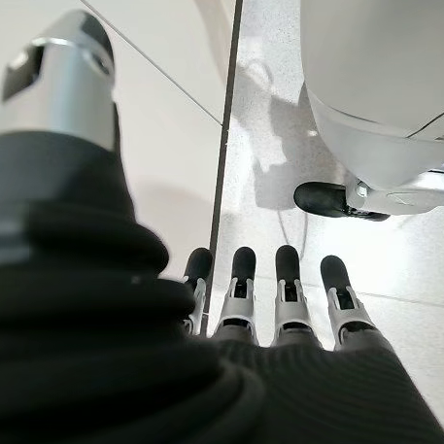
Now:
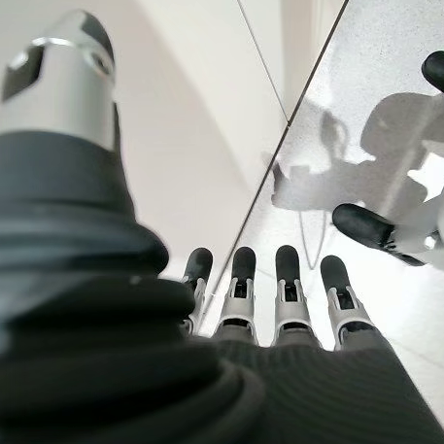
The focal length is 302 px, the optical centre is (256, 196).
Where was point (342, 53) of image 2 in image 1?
[254, 46]
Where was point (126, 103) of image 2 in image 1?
hidden
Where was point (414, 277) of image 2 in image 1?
[386, 230]
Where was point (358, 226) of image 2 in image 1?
[321, 201]
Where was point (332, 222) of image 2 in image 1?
[298, 206]
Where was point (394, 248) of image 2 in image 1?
[355, 209]
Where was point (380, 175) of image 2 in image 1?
[325, 147]
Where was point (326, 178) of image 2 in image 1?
[279, 166]
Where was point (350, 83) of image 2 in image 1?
[270, 71]
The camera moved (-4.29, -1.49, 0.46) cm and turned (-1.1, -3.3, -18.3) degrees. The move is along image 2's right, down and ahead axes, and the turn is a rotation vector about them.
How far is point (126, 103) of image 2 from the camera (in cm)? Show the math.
Same point in image 1: hidden, so can't triangulate
Estimated depth ≈ 22.4 cm
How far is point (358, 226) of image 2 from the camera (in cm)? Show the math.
Same point in image 1: (321, 201)
Lens distortion: small
Without the rotation = (321, 201) rotated by (1.1, 3.3, 18.3) degrees = (335, 219)
Shift in x = 335 - 358 = -23 px
Pixels from centre = 335 - 256 = 79 px
Depth = (focal length * move right - pixels from centre * move ahead) / shift = (302 * (-4.29) - 79 * 0.46) / (-23) = (-1295.58 - 36.34) / (-23) = -1331.92 / (-23) = 57.9 cm
